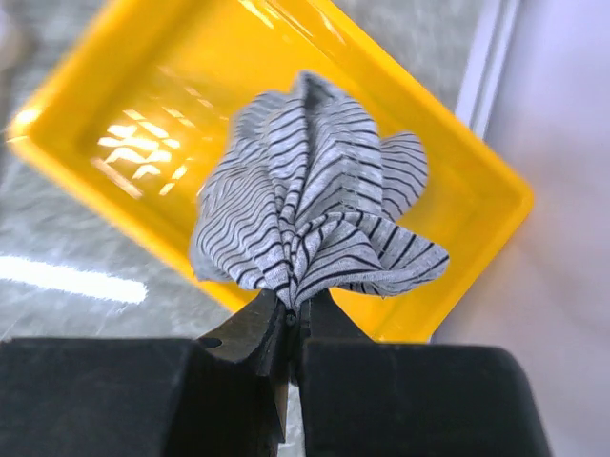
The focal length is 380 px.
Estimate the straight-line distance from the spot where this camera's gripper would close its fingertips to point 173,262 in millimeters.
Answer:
185

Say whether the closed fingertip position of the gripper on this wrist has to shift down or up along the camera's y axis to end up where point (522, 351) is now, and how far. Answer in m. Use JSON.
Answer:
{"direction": "down", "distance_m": 0.083}

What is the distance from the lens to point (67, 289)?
0.35 m

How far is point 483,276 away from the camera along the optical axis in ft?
1.23

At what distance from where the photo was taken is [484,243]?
1.115 feet

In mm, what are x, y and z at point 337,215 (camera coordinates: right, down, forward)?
(8, -4, 123)

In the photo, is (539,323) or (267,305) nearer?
(267,305)

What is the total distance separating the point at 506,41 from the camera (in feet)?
1.30

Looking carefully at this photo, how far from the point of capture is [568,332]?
0.26 meters

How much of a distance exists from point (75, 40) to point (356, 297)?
359 mm

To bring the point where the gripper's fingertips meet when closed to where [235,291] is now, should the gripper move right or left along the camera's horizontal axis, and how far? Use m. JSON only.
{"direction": "left", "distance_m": 0.059}

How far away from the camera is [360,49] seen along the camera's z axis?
0.31 meters

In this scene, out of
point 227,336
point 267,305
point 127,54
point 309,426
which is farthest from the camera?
point 127,54

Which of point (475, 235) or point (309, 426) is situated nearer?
point (309, 426)

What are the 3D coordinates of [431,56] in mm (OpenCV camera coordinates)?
(121, -173, 378)

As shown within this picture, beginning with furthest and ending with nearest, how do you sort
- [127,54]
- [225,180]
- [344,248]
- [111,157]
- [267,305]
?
1. [111,157]
2. [127,54]
3. [225,180]
4. [344,248]
5. [267,305]

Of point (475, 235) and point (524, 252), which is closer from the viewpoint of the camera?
point (524, 252)

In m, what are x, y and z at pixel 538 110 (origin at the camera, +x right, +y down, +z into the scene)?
(0.215, -0.110, 0.351)

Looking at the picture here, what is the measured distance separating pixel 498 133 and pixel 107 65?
0.38 metres

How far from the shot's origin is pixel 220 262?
0.14 meters

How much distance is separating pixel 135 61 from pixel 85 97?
0.06 metres

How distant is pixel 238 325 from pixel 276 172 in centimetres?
7.0

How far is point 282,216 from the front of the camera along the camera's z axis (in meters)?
0.12

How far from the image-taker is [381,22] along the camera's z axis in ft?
1.21

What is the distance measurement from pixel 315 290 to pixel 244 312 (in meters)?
0.02

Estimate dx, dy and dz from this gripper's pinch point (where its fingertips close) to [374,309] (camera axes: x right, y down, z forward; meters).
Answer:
(0.070, 0.068, 0.241)
